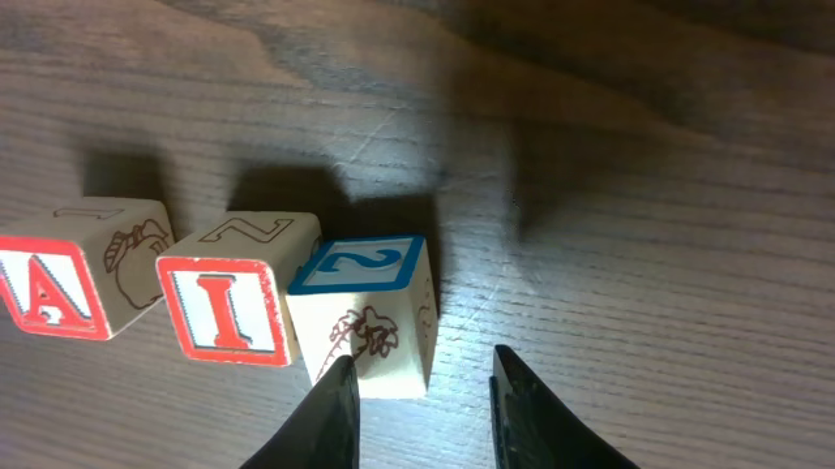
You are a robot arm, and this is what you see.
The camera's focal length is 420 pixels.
Packing a shelf left to right in the order shown in the photo, does the cube at x=227, y=271 go in before or after the block at x=80, y=252?
A: after B: before
Answer:
A
Tapping the block at x=80, y=252 on its right edge sends it which way, away from the centre or toward the centre of the image?
A: away from the centre B: toward the centre
Answer:
A
